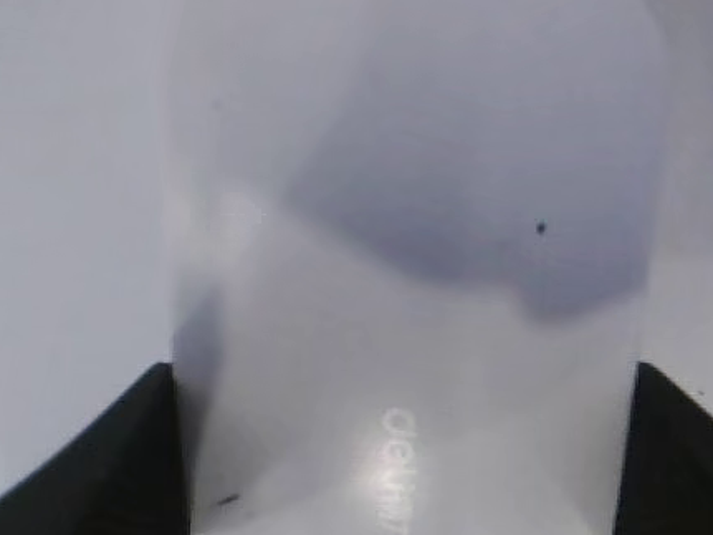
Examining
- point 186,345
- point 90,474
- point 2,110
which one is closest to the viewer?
point 90,474

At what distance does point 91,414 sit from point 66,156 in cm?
6.6

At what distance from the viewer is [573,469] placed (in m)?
0.11

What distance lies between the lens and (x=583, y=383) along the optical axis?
0.351 ft

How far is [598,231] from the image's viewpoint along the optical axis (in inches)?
3.92

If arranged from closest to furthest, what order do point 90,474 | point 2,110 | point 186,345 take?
point 90,474 → point 186,345 → point 2,110

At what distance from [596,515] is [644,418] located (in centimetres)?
2.4

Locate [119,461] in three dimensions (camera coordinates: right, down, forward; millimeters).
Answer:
(-26, 21, 91)

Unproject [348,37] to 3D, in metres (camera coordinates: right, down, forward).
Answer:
(-0.001, -0.027, 0.095)

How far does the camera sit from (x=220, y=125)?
99 millimetres

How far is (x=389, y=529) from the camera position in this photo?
118 mm

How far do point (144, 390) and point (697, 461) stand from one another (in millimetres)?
68

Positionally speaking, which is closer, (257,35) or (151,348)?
(257,35)

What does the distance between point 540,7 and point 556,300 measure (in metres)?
0.04

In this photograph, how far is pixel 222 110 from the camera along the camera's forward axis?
0.323 ft

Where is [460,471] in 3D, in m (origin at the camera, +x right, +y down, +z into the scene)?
(0.014, 0.028, 0.113)

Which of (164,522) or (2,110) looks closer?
(164,522)

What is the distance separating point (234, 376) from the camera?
11.0 cm

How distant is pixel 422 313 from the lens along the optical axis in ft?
0.34

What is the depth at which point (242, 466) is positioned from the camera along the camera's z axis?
11.5cm

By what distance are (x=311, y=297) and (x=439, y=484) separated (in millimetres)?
33

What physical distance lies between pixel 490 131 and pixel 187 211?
0.04 metres
